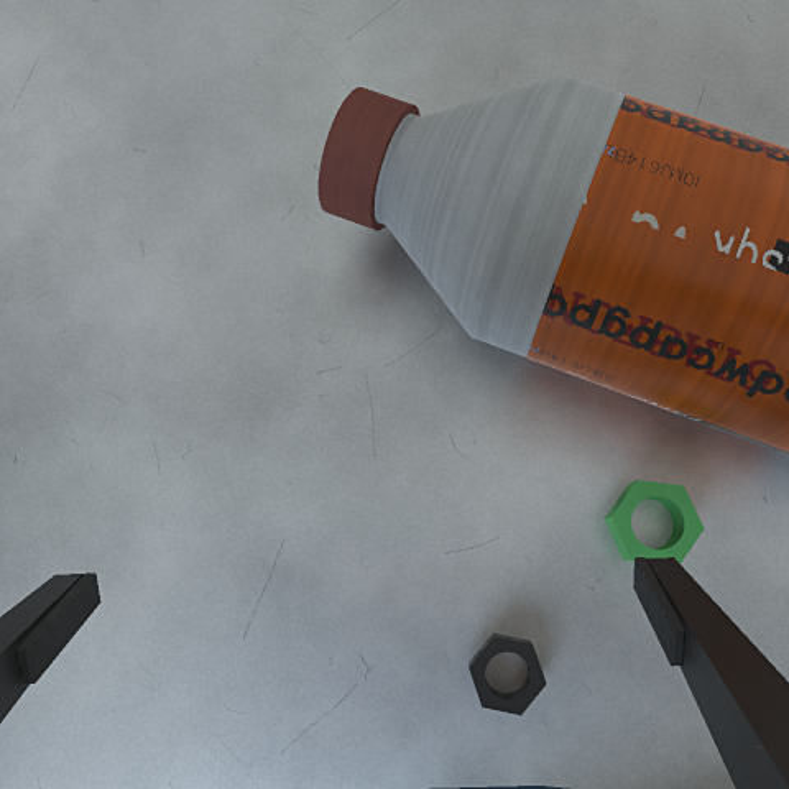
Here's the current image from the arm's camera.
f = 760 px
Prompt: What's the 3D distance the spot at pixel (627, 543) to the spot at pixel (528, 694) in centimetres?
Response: 4 cm

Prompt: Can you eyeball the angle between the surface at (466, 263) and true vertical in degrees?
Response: 31°

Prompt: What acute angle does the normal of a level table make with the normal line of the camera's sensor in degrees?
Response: 13°

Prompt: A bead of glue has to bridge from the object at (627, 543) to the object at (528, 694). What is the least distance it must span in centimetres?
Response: 3 cm

